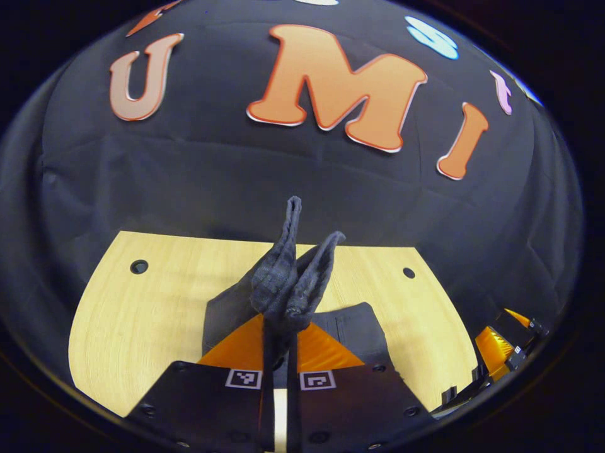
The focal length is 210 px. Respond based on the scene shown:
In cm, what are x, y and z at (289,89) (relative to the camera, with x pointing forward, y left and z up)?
(32.1, 1.6, 31.9)

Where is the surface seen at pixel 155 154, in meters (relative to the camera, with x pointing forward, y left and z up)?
(0.382, 0.364, 0.214)

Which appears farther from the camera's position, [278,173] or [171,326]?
[278,173]

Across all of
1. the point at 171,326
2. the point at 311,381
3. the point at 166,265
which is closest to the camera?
the point at 311,381

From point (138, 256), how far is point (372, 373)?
0.615 meters

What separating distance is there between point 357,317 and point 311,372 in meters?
0.431

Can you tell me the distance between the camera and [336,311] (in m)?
0.448

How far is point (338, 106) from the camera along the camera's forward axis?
361 millimetres

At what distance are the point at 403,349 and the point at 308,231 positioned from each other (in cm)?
48.7

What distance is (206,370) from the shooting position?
0.059m

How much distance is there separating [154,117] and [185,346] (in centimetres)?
59.0

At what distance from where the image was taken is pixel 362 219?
0.613m

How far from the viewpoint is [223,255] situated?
0.520m

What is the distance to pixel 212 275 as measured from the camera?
0.458m

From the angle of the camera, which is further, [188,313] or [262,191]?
[262,191]

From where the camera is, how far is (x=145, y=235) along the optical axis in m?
0.498

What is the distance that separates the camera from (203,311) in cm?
37.5

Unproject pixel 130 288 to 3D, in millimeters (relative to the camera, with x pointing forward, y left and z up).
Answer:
(338, 419, -174)

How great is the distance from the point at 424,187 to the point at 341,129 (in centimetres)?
35.0

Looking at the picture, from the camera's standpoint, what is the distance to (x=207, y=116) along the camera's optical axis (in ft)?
1.152

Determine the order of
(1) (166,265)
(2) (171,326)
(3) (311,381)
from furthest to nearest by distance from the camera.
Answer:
(1) (166,265) → (2) (171,326) → (3) (311,381)

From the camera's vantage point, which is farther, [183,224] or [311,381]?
[183,224]

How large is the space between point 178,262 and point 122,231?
0.965ft
